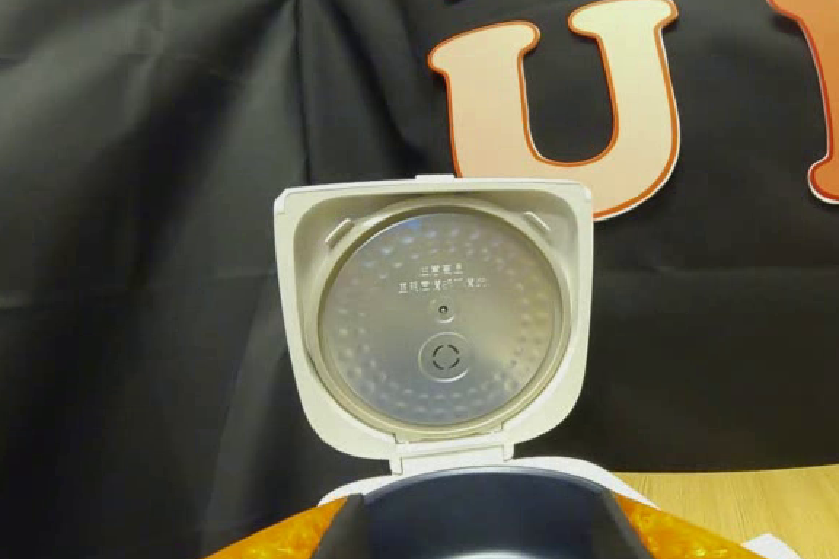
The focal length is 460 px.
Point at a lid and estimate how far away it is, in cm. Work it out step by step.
Position in the image: (433, 267)
Edge pixels: (286, 332), (589, 314)
Span in pixels = sqrt((589 - 286)^2 + (332 - 314)^2) = 304 px
Real span ≈ 23.1 cm
Depth = focal length * real span / span in pixels = 460 * 23.1 / 304 = 35.0 cm
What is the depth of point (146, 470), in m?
0.453
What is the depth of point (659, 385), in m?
0.503
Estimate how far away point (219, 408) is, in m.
0.553
